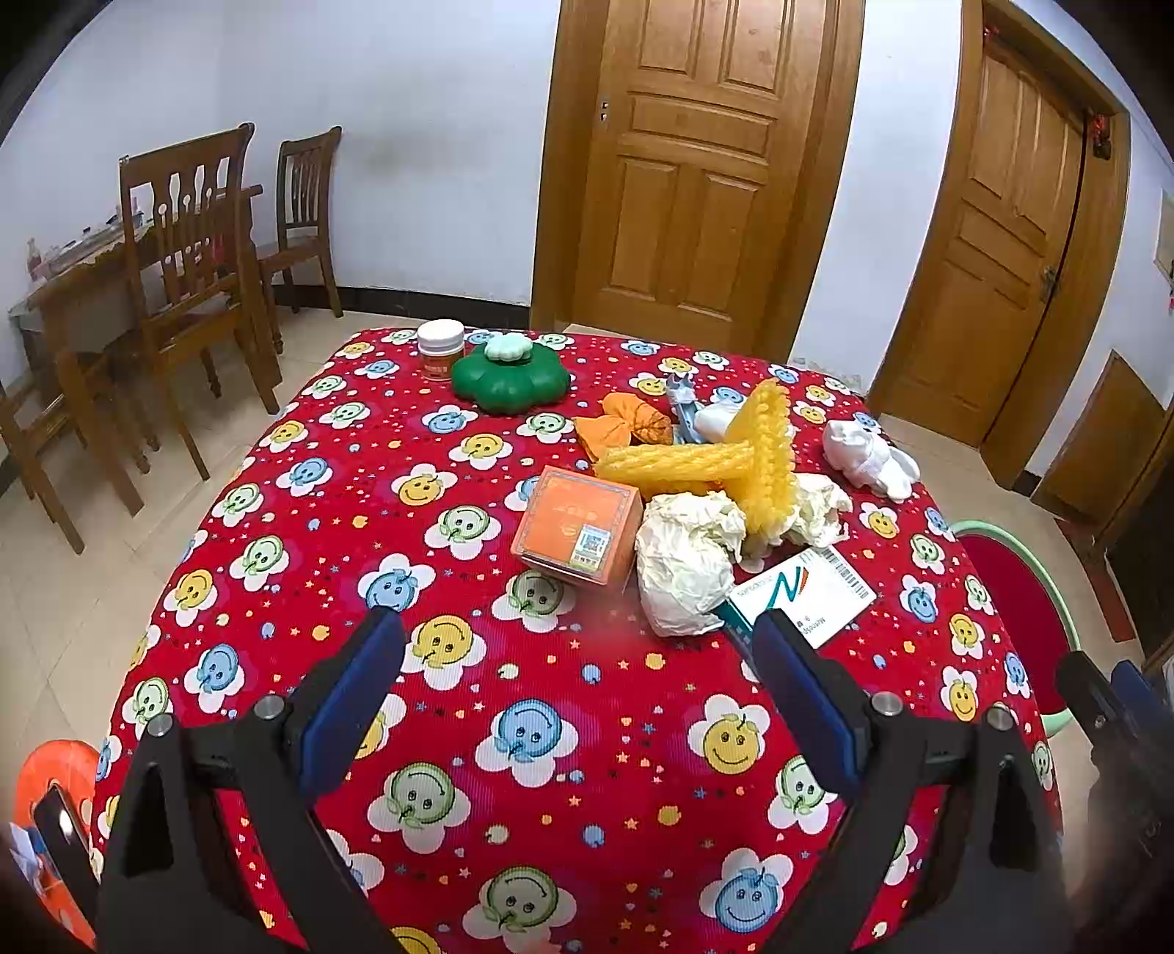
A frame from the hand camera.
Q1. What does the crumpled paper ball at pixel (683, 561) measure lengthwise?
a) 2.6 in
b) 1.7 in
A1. a

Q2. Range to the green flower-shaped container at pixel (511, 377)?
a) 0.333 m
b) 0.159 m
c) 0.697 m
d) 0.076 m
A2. a

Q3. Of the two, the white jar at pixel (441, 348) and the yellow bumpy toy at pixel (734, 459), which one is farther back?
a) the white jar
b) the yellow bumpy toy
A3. a

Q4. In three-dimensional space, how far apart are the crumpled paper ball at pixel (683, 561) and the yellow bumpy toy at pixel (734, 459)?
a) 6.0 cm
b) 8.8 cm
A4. a

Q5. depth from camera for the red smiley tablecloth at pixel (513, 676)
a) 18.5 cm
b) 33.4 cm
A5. a

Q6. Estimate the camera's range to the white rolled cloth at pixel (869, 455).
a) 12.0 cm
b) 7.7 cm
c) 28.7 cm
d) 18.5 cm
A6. c

